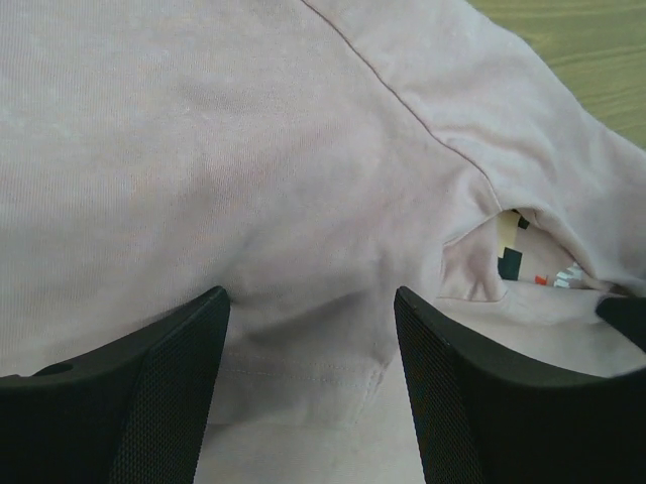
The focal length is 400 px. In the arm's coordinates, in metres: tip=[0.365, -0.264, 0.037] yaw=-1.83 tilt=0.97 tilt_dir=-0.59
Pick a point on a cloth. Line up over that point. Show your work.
Cloth: pixel (313, 156)
Where the gripper would land: (293, 292)
Error right in the image ~ 0.006 m
Error up in the image ~ 0.055 m
Image right, in the arm's axes = (cos(yaw), sin(yaw)) = (cos(-1.83), sin(-1.83)) = (-0.256, -0.967)
Image up, in the arm's axes = (-sin(yaw), cos(yaw)) = (0.967, -0.256)
Move = error right * image right + error up * image up = 0.006 * (-0.256, -0.967) + 0.055 * (0.967, -0.256) = (0.052, -0.020) m
Goal = tip + move = (0.365, -0.264) + (0.052, -0.020) = (0.417, -0.284) m
Distance to move = sqrt(0.052**2 + (-0.020)**2) = 0.056 m
Already lined up (within 0.02 m)? 0.056 >= 0.02, so no
